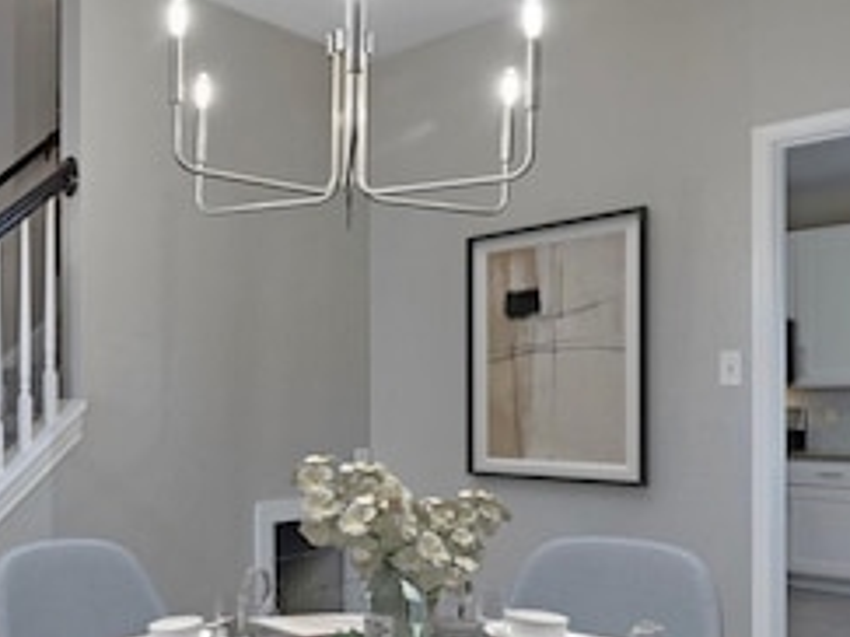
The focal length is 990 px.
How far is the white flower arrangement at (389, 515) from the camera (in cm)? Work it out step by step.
Edges: (295, 474), (503, 527)
True size ≈ 36.5 cm
Apparent size = √((503 − 295)² + (527 − 474)²) = 215 px
Depth = focal length × true size ÷ apparent size = 990 × 36.5 ÷ 215 = 168.1 cm
